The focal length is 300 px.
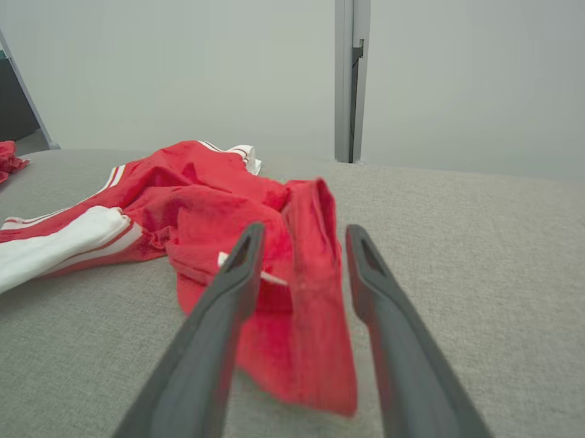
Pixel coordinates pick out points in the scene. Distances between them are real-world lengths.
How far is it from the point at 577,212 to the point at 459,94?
36.5cm

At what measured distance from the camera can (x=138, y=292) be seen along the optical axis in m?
0.231

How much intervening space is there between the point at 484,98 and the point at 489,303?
513mm

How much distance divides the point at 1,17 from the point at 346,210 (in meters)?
1.131

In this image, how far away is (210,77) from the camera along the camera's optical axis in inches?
27.82

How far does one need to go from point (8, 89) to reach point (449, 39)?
7.679ft

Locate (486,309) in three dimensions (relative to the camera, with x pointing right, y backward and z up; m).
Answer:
(0.132, -0.193, -0.062)

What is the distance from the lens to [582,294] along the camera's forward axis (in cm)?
19.7

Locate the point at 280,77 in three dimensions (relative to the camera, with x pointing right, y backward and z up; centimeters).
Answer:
(-2.6, -65.5, 31.4)

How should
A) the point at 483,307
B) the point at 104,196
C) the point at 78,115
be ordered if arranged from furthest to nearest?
the point at 78,115, the point at 104,196, the point at 483,307

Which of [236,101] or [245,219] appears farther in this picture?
[236,101]

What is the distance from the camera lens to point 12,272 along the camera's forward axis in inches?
8.62

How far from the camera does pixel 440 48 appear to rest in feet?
1.730

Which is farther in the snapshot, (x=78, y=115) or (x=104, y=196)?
(x=78, y=115)

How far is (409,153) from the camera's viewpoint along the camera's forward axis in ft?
2.144

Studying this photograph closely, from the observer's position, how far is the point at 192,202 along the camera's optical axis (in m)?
0.233

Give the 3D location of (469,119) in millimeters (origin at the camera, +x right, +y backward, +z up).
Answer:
(357, -574, 202)

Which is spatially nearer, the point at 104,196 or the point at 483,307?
the point at 483,307

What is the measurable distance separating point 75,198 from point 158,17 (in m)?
0.525

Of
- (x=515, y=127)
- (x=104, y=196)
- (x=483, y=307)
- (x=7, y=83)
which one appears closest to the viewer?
(x=483, y=307)

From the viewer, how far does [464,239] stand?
9.94 inches

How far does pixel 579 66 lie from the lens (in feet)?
1.535

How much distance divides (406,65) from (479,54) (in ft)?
0.423
